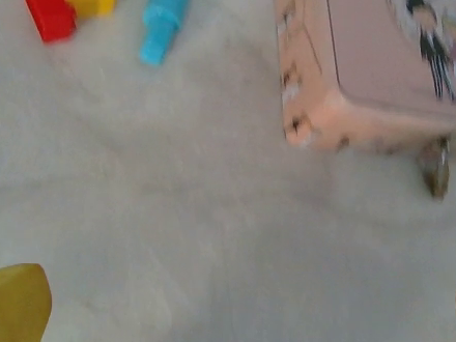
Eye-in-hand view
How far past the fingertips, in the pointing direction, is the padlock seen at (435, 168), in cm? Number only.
25.2

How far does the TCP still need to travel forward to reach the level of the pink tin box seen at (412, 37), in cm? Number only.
25.7

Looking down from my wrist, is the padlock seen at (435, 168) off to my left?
no

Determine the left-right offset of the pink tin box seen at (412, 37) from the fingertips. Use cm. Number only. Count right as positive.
+13.0

